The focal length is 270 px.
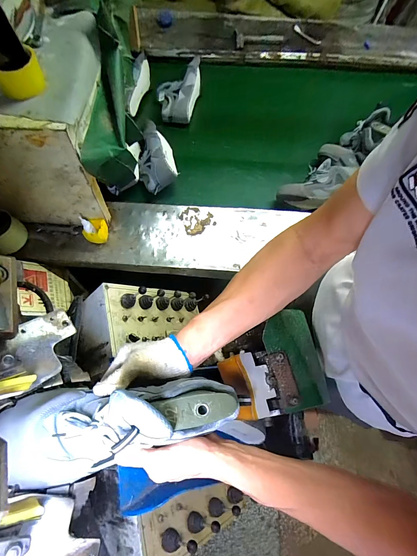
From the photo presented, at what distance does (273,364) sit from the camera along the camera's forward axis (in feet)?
1.431

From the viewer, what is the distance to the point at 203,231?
0.903 metres

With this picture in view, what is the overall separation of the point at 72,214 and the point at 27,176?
0.153 metres

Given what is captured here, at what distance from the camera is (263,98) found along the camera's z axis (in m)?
1.235

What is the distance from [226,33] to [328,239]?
1.280 metres

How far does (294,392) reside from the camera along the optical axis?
421 millimetres

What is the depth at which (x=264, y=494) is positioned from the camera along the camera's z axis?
297 mm

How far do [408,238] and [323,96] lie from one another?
1.247 m

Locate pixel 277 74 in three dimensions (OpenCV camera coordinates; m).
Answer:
(0.262, -0.804, 1.252)

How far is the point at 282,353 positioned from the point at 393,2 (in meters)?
2.323

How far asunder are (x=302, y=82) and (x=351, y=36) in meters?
0.263

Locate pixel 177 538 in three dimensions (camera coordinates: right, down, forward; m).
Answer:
(-0.068, 0.556, 0.493)

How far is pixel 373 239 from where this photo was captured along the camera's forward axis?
29.8cm

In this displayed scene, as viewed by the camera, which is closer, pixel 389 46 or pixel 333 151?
pixel 333 151

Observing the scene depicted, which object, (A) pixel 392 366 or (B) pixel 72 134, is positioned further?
(B) pixel 72 134

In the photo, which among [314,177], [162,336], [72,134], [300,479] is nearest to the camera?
[300,479]

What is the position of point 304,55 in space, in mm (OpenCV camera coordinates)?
(370, -880, 1273)

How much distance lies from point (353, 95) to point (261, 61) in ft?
1.320

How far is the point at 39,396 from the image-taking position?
1.067ft

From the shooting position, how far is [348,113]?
1.321 m

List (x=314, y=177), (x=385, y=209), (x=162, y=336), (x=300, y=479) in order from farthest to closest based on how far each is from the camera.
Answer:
(x=314, y=177) → (x=162, y=336) → (x=300, y=479) → (x=385, y=209)

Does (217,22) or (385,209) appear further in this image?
(217,22)

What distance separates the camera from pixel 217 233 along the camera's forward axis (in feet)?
2.983
